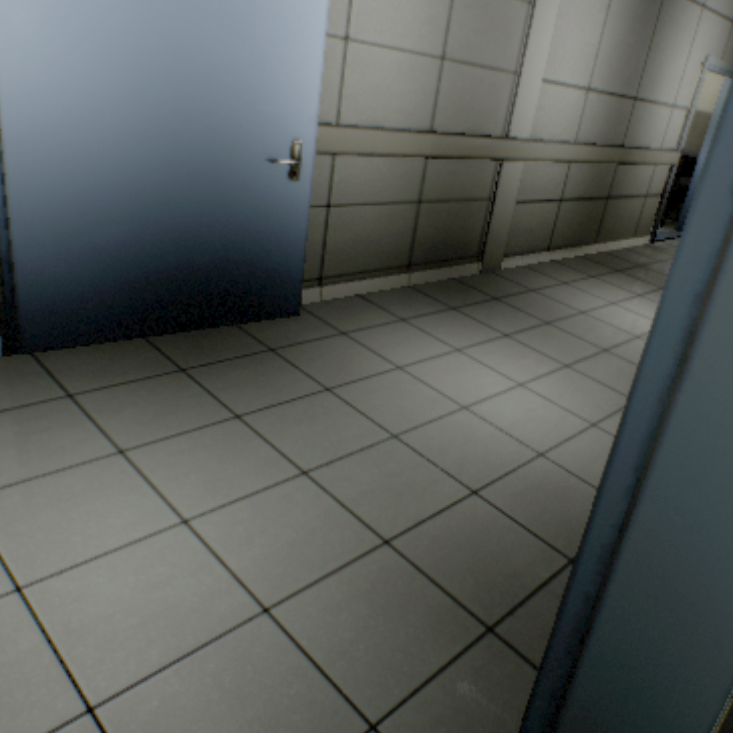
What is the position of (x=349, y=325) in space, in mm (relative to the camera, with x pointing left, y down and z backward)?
(79, -270, -4112)

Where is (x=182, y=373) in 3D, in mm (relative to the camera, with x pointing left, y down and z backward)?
(864, 22, -3347)

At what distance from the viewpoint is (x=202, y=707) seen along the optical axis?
5.96 ft

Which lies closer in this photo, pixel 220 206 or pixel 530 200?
pixel 220 206

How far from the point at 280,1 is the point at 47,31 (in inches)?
40.6

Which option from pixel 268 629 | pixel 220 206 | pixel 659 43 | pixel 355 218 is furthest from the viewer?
pixel 659 43

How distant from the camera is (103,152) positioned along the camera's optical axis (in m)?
3.05

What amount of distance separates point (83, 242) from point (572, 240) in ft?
15.2

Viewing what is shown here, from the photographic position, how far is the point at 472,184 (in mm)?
4907

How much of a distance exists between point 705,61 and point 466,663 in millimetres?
7129

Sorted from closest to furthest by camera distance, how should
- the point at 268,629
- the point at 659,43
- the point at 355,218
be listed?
the point at 268,629, the point at 355,218, the point at 659,43

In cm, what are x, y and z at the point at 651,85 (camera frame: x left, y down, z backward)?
(-289, -286, -602)

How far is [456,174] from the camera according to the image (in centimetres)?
474

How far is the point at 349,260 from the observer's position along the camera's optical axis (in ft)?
14.6

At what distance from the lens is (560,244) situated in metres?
6.16

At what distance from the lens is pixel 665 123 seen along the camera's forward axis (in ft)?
21.4

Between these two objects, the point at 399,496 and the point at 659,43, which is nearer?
the point at 399,496

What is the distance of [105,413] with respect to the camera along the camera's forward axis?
9.76ft

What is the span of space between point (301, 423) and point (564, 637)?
2036 mm

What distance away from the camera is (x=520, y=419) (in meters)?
3.30

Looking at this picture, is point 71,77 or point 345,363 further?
point 345,363

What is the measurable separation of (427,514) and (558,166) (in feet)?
13.5

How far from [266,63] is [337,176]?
0.93 metres
